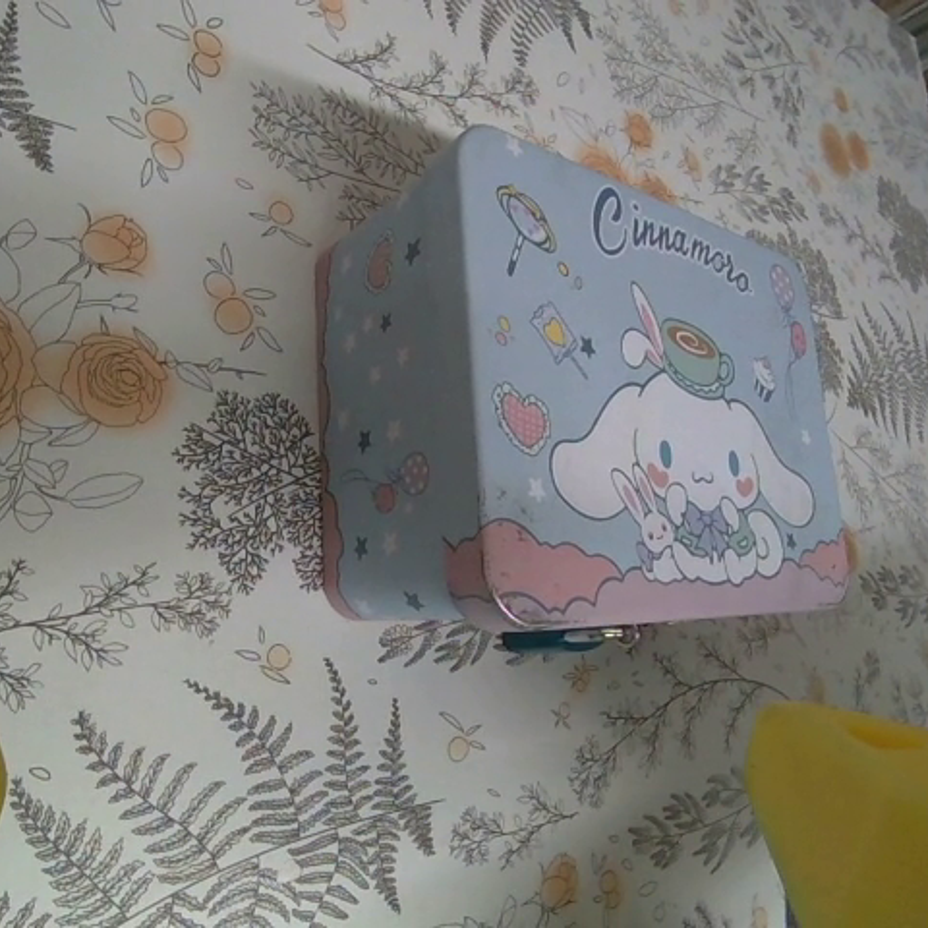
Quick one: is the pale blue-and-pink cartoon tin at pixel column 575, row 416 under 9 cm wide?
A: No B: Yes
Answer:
A
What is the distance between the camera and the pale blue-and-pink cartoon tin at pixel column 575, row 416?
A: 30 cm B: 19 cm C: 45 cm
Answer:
B
